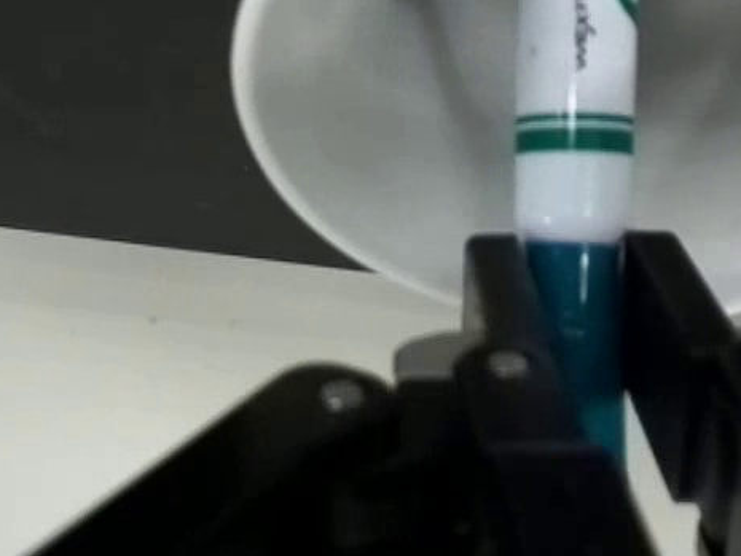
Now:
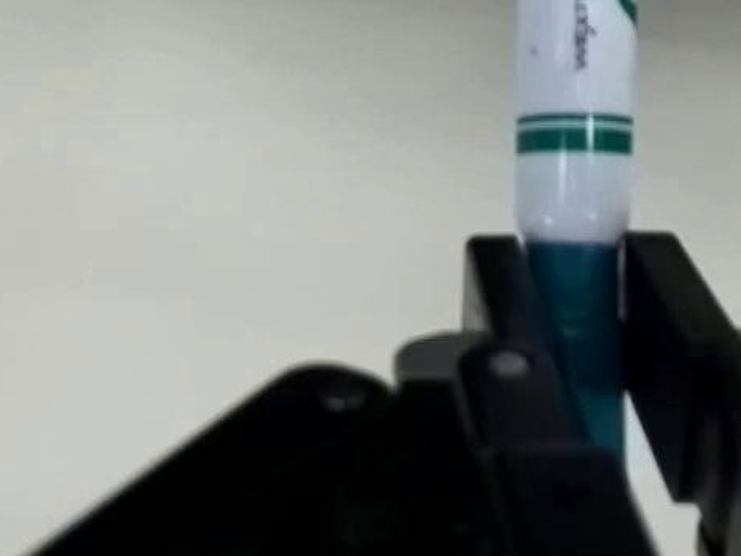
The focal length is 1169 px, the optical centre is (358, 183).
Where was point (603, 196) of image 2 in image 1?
moved
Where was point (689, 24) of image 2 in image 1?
hidden
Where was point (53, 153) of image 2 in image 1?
out of view
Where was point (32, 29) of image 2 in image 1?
out of view
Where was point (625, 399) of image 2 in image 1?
on the gripper
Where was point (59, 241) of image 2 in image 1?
out of view
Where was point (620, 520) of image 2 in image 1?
on the gripper
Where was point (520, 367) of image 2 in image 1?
on the gripper
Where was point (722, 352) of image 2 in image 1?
on the gripper
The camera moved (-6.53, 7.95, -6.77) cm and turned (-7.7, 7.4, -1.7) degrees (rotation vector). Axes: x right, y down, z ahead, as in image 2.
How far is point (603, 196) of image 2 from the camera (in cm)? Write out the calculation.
Same point in image 1: it moved, so can't triangulate
Depth ≈ 16.8 cm
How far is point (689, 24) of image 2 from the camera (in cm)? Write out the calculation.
Same point in image 1: hidden, so can't triangulate
Depth ≈ 48.7 cm
